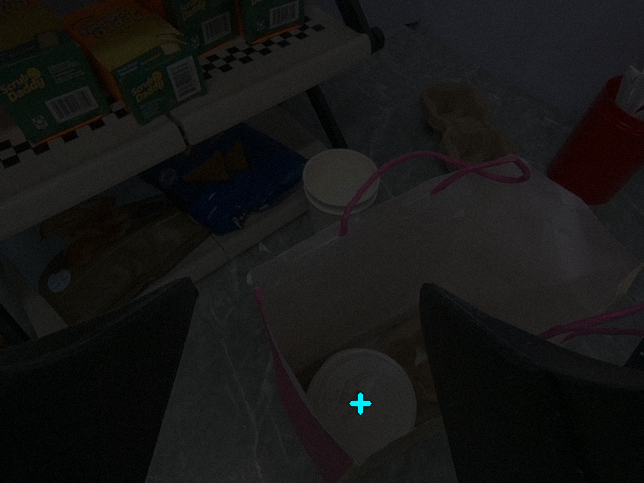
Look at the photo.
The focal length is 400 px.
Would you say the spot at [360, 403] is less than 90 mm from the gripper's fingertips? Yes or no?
No.

